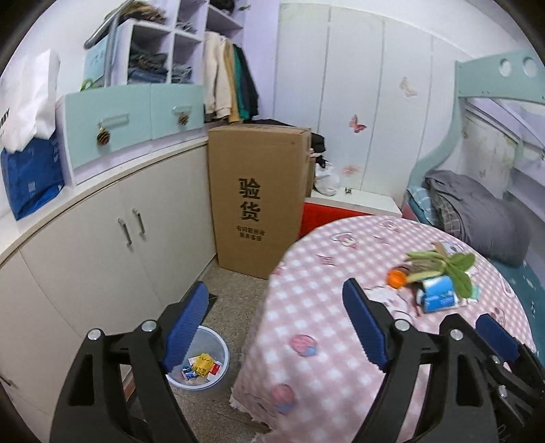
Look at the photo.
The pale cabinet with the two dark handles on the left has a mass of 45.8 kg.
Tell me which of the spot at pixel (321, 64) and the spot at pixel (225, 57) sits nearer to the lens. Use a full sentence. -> Between the spot at pixel (321, 64) and the spot at pixel (225, 57), the one that comes first in depth is the spot at pixel (225, 57).
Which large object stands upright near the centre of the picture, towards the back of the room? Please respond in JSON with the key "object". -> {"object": "brown cardboard box"}
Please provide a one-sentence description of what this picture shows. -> The picture shows a room with pale cabinets on the left, a tall brown cardboard box at the back, a round white basin on the floor, and a surface covered with a pink-and-white patterned cloth on the right, with dark gripper parts in the foreground.
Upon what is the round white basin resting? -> On the floor
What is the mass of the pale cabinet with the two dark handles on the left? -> 45.8 kg
